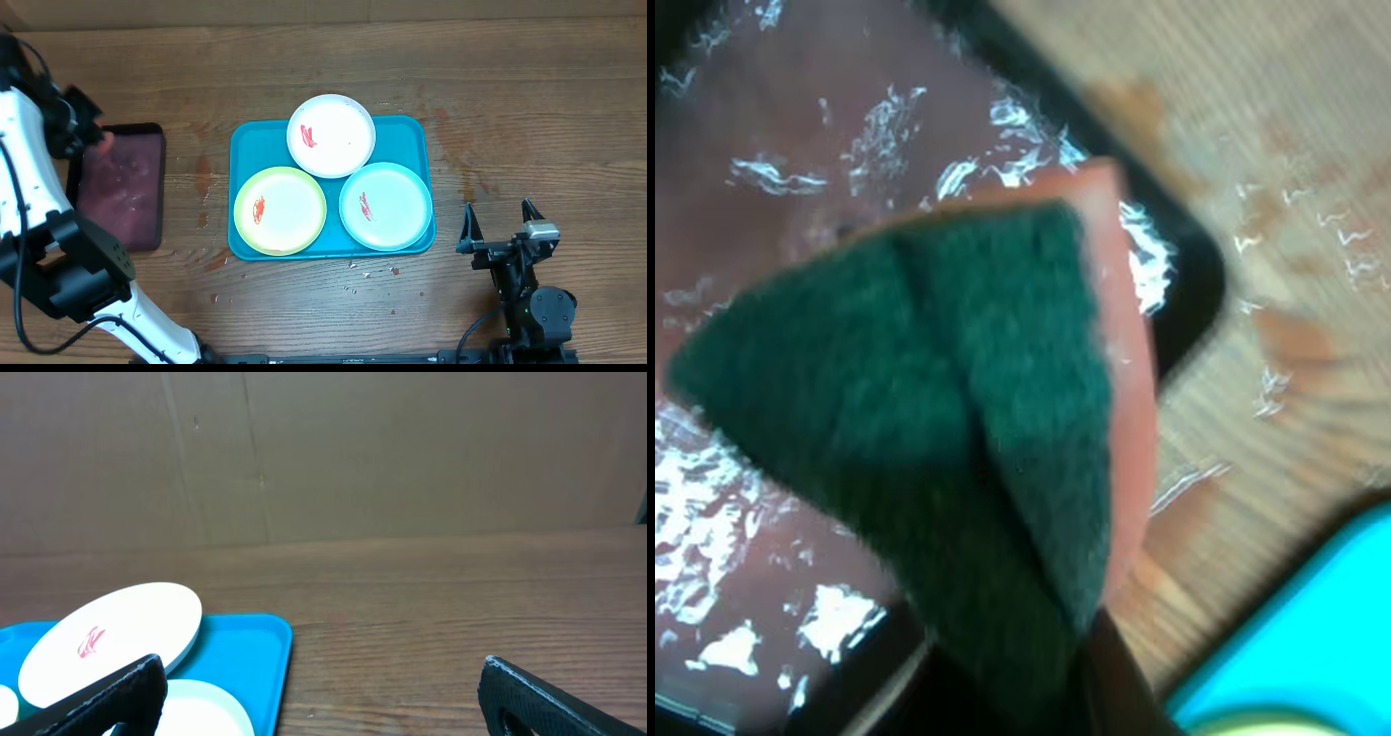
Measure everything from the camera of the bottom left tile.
### In this wrist-cam shot, is the white plate @ x=113, y=638 right of the fingers?
nope

